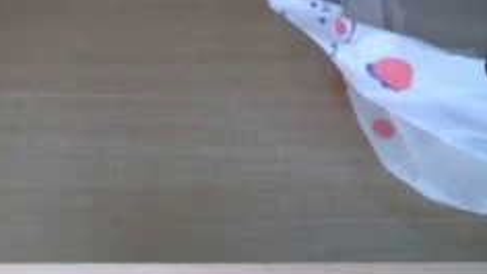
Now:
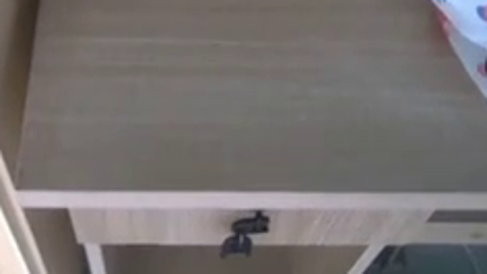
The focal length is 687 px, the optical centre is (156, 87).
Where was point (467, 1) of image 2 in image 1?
[355, 57]
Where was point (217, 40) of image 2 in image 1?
[107, 93]
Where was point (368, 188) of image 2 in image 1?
[252, 257]
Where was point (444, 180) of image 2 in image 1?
[334, 247]
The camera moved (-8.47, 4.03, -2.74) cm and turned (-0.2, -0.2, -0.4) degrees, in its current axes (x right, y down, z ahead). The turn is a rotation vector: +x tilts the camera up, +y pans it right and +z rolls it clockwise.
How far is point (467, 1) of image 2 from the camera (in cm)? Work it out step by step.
In image 1: (355, 57)
Lens distortion: small
Without the rotation = (355, 57) rotated by (0.2, 0.2, 0.4) degrees = (358, 56)
Parallax in x = 358 - 467 = -109 px
Pixels from centre = 358 - 156 = 202 px
Depth = (focal length * move right - pixels from centre * move ahead) / parallax = (687 * (-8.47) - 202 * (-2.74)) / (-109) = (-5818.89 - (-553.48)) / (-109) = -5265.41 / (-109) = 48.3 cm
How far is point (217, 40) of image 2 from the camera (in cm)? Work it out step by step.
In image 1: (107, 93)
Lens distortion: small
Without the rotation = (107, 93) rotated by (0.2, 0.2, 0.4) degrees = (109, 90)
Parallax in x = 109 - 217 = -108 px
Pixels from centre = 109 - 156 = -47 px
Depth = (focal length * move right - pixels from centre * move ahead) / parallax = (687 * (-8.47) - (-47) * (-2.74)) / (-108) = (-5818.89 - 128.78) / (-108) = -5947.67 / (-108) = 55.1 cm
